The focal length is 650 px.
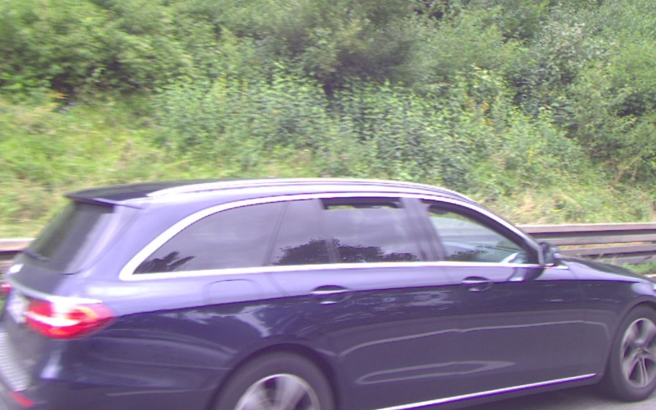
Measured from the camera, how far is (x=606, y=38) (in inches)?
693

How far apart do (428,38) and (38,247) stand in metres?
13.7

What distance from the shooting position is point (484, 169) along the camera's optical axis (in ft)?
41.1

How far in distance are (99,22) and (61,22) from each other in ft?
2.08

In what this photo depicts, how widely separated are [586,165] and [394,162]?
5.27m

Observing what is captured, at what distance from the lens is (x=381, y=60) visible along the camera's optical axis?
1394 centimetres

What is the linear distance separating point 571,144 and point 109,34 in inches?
388

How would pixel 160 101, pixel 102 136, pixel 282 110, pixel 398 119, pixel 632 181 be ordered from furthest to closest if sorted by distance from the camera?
pixel 632 181
pixel 398 119
pixel 282 110
pixel 160 101
pixel 102 136

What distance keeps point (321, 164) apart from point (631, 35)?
31.8 ft

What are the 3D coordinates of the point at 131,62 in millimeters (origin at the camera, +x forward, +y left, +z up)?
(10641, 3280, 2274)

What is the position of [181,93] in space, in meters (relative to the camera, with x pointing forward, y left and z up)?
(10.56, 2.41, 1.75)

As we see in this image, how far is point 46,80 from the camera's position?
414 inches

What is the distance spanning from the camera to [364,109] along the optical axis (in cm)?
1261

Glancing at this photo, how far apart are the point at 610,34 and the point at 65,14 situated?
12.8 m

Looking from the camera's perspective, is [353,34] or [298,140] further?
[353,34]

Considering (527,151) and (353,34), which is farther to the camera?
(527,151)

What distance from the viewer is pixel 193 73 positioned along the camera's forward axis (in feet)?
37.6

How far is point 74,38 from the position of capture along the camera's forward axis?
999 cm

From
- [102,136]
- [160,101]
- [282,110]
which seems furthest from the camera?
[282,110]

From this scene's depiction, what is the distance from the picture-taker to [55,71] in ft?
33.7

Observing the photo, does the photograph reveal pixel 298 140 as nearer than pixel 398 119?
Yes

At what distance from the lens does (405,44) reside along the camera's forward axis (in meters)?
13.9

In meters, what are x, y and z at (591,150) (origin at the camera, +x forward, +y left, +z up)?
(15.16, -6.02, 1.21)
